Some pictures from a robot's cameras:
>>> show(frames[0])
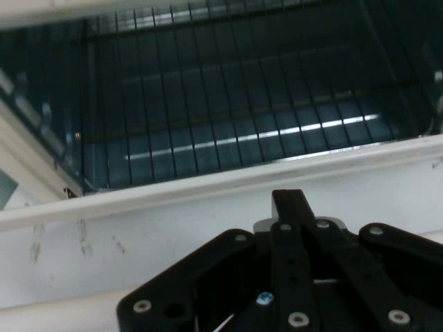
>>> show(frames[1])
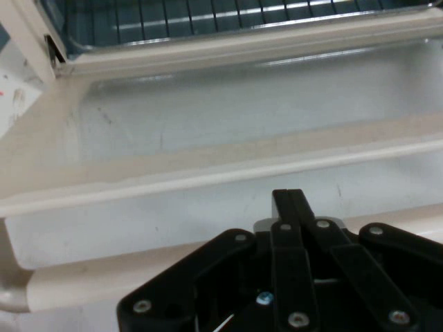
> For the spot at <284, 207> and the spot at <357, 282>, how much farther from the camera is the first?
~2.6 in.
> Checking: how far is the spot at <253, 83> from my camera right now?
~16.9 in.
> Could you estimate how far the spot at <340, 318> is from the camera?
~4.2 in.
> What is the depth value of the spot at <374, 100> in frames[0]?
~18.3 in.
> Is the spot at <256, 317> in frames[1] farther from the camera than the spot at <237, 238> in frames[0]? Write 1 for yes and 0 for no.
0
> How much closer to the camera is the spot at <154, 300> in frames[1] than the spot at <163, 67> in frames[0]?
15.4 in.
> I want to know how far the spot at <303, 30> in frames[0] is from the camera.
~20.1 in.
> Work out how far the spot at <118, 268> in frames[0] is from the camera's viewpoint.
~14.5 in.
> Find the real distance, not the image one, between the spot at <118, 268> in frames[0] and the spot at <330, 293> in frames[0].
~11.2 in.
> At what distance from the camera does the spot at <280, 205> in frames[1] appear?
~6.9 in.
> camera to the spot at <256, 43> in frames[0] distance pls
~20.0 in.
